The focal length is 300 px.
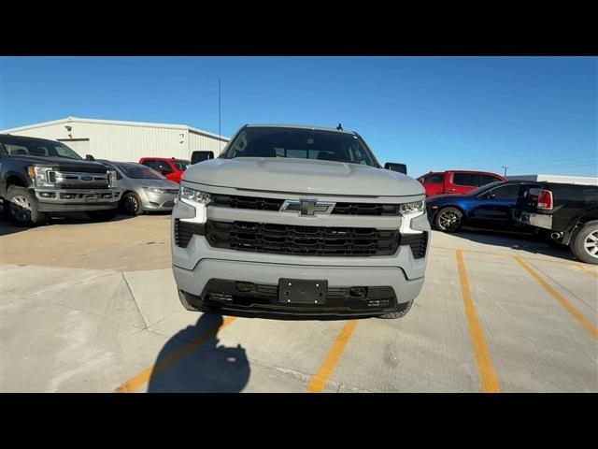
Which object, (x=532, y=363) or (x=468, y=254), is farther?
(x=468, y=254)

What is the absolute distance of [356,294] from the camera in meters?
2.04

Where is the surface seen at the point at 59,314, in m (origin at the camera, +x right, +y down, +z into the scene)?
(-2.34, 0.88, 2.89)

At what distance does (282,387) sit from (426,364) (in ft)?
3.93

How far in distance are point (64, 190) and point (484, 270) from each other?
8.56m

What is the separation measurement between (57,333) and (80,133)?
32.4 metres

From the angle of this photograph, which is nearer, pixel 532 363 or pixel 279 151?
pixel 532 363

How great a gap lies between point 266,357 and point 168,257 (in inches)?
124

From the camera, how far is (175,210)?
2174 millimetres

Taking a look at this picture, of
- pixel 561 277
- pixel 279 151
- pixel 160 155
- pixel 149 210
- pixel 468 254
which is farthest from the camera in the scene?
pixel 160 155

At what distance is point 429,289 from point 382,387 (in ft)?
7.36

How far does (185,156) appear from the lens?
2600 centimetres

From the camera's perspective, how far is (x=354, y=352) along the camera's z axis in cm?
251

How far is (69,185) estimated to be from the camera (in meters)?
6.58

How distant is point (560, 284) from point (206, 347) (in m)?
5.11

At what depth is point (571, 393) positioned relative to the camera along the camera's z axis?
7.13 ft

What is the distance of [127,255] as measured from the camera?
16.1 feet

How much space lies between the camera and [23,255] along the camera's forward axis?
4.69 m

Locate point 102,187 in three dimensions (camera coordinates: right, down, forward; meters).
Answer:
(-4.81, -0.90, 7.22)

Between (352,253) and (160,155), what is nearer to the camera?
(352,253)

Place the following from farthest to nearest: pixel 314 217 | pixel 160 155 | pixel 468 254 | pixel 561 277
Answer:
pixel 160 155, pixel 468 254, pixel 561 277, pixel 314 217

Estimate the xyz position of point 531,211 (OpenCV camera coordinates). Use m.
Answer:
(4.71, -0.26, 5.99)

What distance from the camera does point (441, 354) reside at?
8.34 ft
